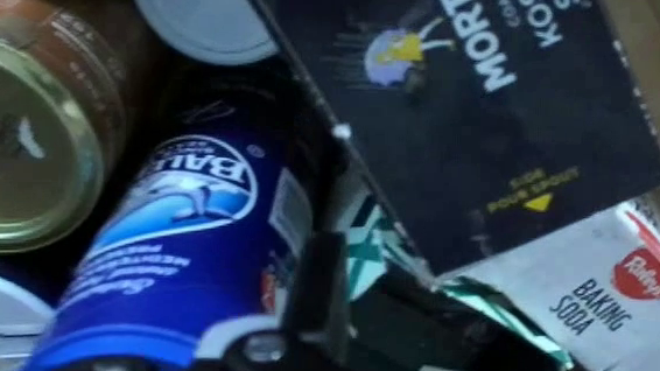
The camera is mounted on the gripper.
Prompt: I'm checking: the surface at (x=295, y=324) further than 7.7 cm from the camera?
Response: Yes

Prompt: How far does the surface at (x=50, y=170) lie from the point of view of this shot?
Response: 26.3 cm

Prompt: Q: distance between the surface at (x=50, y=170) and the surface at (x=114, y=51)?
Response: 4.2 cm

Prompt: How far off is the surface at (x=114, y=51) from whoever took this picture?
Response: 27.5 cm

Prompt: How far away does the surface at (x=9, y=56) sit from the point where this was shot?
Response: 25.0 cm

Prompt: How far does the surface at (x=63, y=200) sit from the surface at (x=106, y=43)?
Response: 5.0 cm

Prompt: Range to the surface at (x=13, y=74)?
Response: 25.1 cm

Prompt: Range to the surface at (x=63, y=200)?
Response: 26.5 cm

